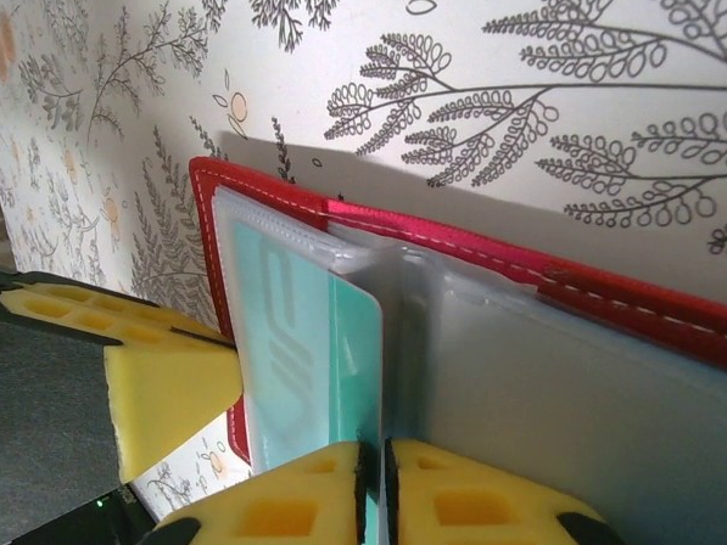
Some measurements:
Question: do i go right to grab the red cover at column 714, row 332?
Answer: Yep

Question: do i go right to grab the teal credit card?
Answer: Nope

Question: do i go right to grab the wallet?
Answer: Yep

